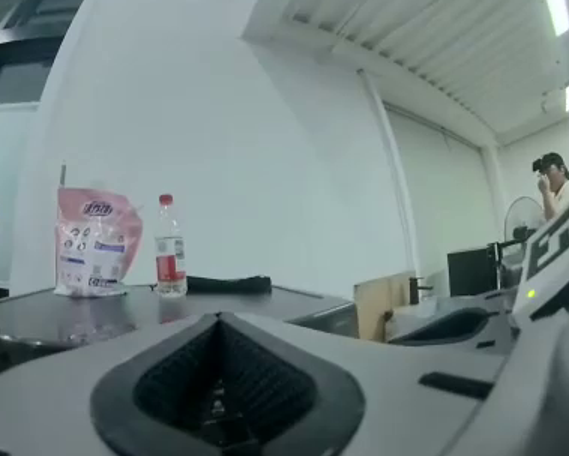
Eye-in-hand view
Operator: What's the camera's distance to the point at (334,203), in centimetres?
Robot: About 141.1 cm.
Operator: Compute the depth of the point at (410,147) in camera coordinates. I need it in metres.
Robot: Looks like 2.579 m.
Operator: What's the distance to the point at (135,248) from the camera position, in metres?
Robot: That's 0.453 m.
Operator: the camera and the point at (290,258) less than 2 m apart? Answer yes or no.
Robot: yes
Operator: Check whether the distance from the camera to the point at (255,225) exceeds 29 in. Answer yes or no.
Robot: yes
